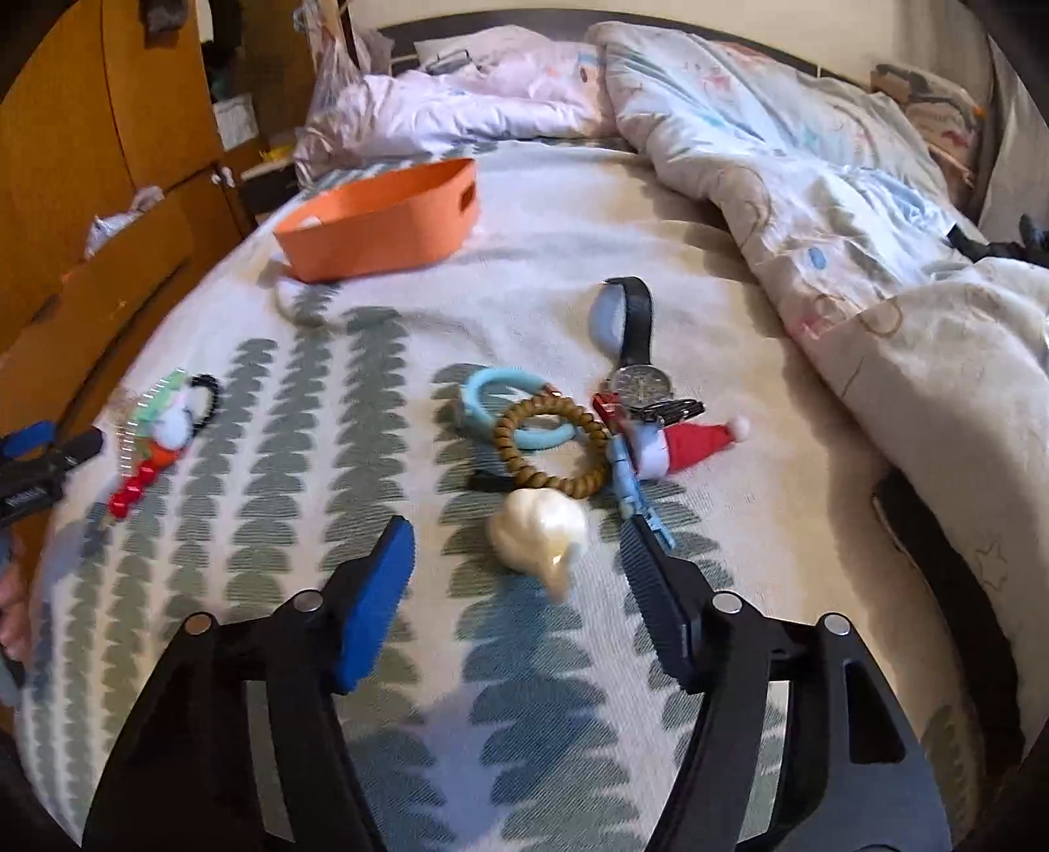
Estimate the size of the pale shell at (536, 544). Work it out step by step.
Physical size ≈ 3.1 cm
Opposite edges: (517, 571), (570, 497)
Apparent size = √((570 - 517)² + (571 - 497)²) = 91 px
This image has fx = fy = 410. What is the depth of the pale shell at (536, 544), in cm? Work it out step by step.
Distance = focal length · physical size / apparent size = 410 · 3.1 / 91 = 14.0 cm
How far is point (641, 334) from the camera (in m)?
0.235
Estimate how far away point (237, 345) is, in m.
0.296
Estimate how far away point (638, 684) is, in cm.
11.8
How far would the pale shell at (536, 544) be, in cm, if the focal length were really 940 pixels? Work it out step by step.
Distance = focal length · physical size / apparent size = 940 · 3.1 / 91 = 32.0 cm
